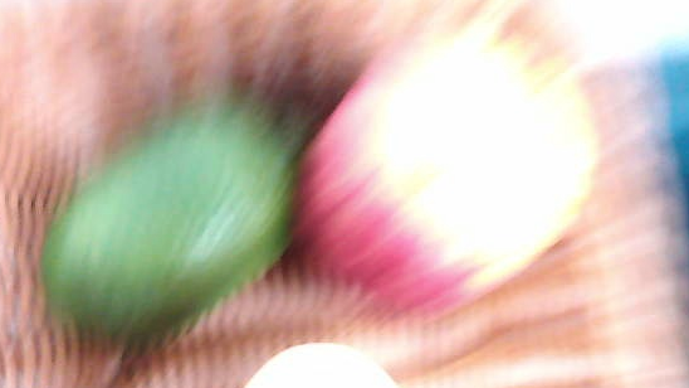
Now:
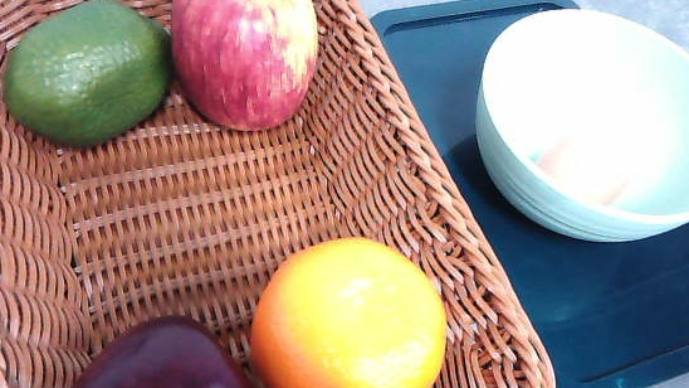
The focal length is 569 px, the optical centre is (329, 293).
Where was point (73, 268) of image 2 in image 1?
out of view
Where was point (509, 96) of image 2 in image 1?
out of view
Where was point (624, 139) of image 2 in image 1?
out of view
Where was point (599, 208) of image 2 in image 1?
out of view
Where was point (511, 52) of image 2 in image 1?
out of view
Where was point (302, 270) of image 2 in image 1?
out of view
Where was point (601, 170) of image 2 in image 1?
out of view
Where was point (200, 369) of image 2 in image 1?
out of view
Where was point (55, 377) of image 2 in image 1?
out of view
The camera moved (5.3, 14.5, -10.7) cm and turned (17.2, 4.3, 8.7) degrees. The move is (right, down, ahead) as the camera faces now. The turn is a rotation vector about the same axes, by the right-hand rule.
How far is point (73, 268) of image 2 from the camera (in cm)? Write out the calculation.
Match in image 1: out of view, so can't triangulate
Depth ≈ 25.9 cm
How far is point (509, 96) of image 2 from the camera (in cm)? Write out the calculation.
Match in image 1: out of view, so can't triangulate
Depth ≈ 32.4 cm
